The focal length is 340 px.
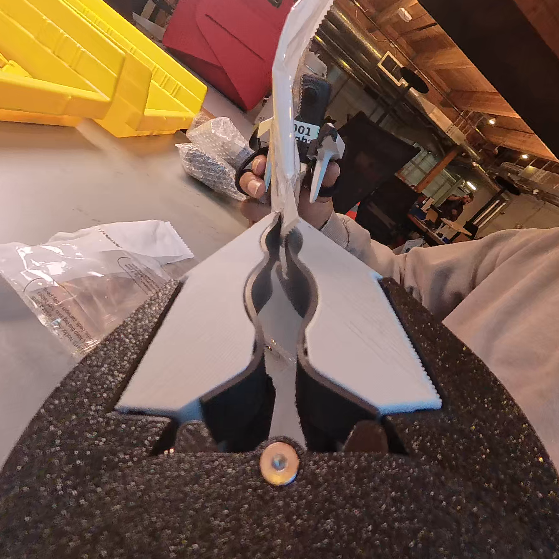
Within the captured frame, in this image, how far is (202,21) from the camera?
851mm

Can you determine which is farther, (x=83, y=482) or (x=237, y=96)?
(x=237, y=96)

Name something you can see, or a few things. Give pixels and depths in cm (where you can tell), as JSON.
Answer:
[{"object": "flat plastic bag", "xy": [83, 266], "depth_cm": 22.3}, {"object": "bubble-wrap packet", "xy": [209, 149]}, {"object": "grey table", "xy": [18, 188], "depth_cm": 26.3}, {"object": "red box", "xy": [235, 36], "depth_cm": 87.0}]

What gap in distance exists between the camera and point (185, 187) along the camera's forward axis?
0.47 m

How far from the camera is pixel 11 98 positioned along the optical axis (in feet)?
0.90

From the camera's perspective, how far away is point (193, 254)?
1.170 ft

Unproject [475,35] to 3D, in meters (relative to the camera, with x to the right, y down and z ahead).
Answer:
(2.039, -2.550, 3.211)

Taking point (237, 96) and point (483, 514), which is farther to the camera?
point (237, 96)

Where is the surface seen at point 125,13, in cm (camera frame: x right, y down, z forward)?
(-43.1, -75.0, 89.0)

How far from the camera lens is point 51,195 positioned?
11.06 inches

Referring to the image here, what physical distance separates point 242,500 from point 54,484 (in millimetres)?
31

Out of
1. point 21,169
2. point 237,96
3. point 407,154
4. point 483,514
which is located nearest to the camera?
point 483,514

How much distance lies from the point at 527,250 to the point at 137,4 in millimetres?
4716

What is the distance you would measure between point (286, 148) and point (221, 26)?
3.262ft

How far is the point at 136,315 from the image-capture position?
86 mm

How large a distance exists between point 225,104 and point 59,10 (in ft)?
1.95

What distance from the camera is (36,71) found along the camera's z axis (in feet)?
1.22

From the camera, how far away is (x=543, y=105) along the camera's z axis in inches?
140.06
